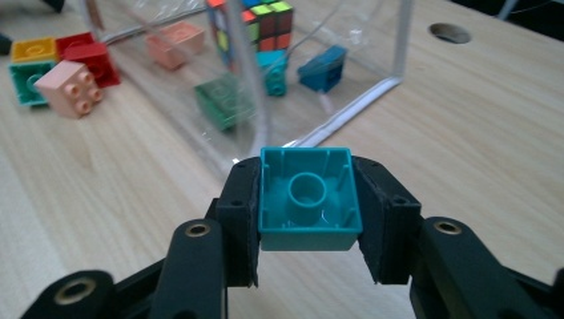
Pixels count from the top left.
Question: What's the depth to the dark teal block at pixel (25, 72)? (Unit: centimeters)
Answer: 23.0 centimeters.

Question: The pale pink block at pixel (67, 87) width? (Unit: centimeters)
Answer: Probably around 3.9 centimeters.

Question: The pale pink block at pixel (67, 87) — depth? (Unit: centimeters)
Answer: Approximately 21.5 centimeters.

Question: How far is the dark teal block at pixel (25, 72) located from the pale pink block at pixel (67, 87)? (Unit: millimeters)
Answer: It comes to 49 millimeters.

